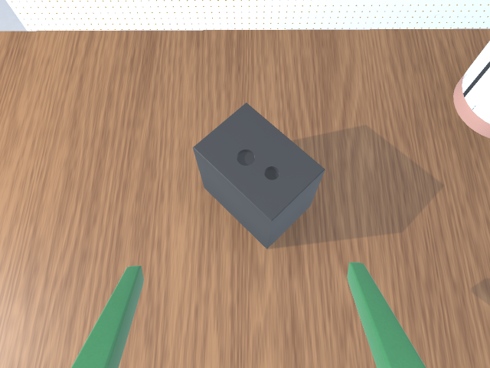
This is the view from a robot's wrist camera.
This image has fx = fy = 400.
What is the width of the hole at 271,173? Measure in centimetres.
Approximately 0.9cm.
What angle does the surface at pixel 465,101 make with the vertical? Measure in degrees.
Approximately 1°.
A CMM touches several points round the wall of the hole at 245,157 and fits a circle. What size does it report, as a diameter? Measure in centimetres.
Approximately 1.1cm.
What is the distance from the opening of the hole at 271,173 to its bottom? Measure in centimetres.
Approximately 0.5cm.
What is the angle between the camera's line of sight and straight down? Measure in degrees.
Approximately 23°.
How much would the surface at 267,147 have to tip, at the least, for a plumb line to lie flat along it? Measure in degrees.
Approximately 90°.
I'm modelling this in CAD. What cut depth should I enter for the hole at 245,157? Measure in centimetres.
Approximately 0.3cm.
